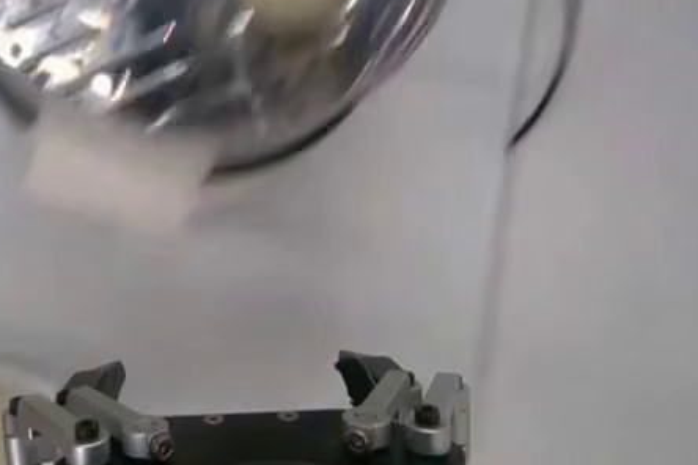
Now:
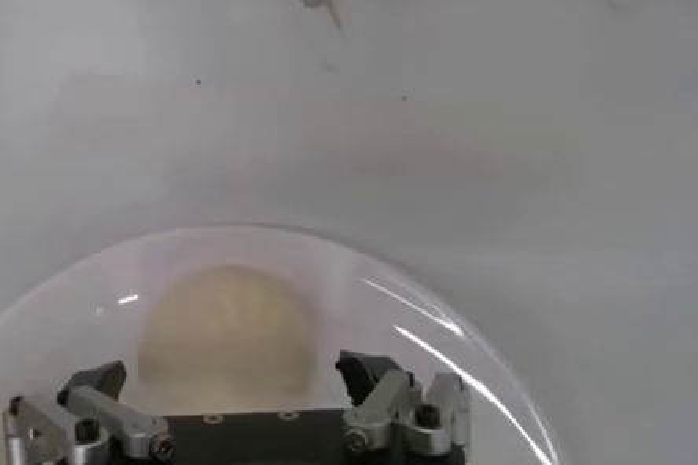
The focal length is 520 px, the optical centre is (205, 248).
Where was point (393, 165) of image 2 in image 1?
[115, 326]
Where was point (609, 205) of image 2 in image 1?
[241, 375]
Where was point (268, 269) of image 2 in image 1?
[8, 382]
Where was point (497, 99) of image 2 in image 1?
[192, 296]
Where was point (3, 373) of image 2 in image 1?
out of view
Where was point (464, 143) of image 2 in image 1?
[163, 320]
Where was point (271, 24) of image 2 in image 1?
[62, 216]
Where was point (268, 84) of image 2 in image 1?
[48, 256]
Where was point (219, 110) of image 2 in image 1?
[11, 267]
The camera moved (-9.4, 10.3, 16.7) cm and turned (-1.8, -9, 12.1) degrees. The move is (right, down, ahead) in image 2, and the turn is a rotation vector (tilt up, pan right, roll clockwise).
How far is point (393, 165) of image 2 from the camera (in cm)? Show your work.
In image 1: (115, 326)
Lens distortion: small
Without the rotation = (115, 326) rotated by (1.8, 9, -12.1) degrees = (213, 317)
Parallax in x = 213 - 393 = -180 px
Pixels from centre = 213 - 205 = 8 px
Depth = (focal length * move right - pixels from centre * move ahead) / parallax = (520 * (-9.4) - 8 * 16.7) / (-180) = (-4888 - 133.6) / (-180) = -5021.6 / (-180) = 27.9 cm
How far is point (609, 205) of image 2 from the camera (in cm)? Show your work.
In image 1: (241, 375)
Lens distortion: small
Without the rotation = (241, 375) rotated by (1.8, 9, -12.1) degrees = (348, 342)
Parallax in x = 348 - 609 = -261 px
Pixels from centre = 348 - 205 = 143 px
Depth = (focal length * move right - pixels from centre * move ahead) / parallax = (520 * (-9.4) - 143 * 16.7) / (-261) = (-4888 - 2388.1) / (-261) = -7276.1 / (-261) = 27.9 cm
